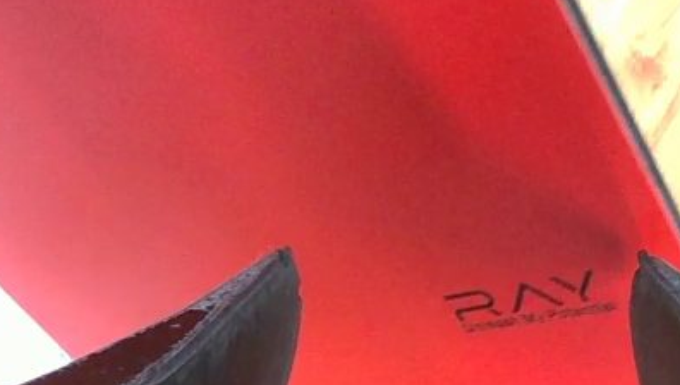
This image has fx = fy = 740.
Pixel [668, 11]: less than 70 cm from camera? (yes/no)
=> yes
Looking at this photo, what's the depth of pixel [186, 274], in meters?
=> approximately 0.210 m
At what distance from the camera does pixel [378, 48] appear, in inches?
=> approximately 5.4 in
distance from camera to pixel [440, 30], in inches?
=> approximately 5.1 in
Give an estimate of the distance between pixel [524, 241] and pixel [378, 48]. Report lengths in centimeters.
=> approximately 4.7 cm
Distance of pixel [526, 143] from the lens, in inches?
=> approximately 5.2 in
